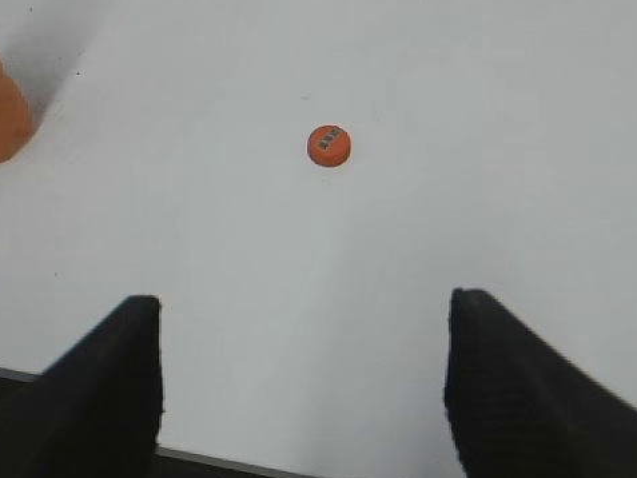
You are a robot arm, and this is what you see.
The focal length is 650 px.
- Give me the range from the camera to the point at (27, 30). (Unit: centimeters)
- That's 48.1 cm.
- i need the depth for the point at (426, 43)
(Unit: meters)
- The depth is 0.483 m.
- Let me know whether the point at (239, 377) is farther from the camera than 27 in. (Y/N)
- N
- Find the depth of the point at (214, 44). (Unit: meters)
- Looks like 0.477 m.
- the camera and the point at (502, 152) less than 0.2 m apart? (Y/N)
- N
